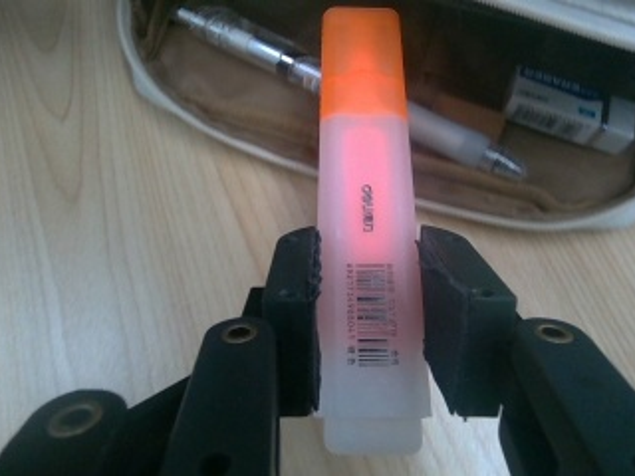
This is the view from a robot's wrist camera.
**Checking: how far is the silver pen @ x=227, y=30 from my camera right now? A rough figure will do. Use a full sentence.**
The camera sees the silver pen @ x=227, y=30 at a depth of 171 mm.

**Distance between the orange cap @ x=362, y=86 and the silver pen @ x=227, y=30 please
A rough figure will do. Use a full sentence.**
The straight-line distance between the orange cap @ x=362, y=86 and the silver pen @ x=227, y=30 is 101 mm.

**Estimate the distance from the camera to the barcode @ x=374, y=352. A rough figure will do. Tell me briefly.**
The barcode @ x=374, y=352 sits 76 mm from the camera.

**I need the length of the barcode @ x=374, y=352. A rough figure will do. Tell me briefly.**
The estimated length of the barcode @ x=374, y=352 is 18 mm.

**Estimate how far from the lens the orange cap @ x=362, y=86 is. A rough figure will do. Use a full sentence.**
Seen from the camera, the orange cap @ x=362, y=86 lies at a depth of 97 mm.

